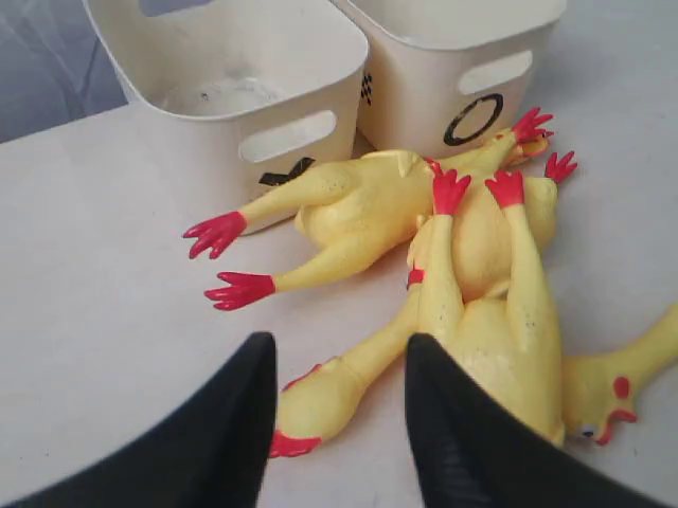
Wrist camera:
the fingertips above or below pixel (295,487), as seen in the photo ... above
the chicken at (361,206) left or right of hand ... right
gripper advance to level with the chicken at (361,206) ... 27.2 centimeters
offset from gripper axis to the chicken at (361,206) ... right by 1.6 centimeters / down by 5.0 centimeters
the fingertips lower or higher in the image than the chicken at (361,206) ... lower
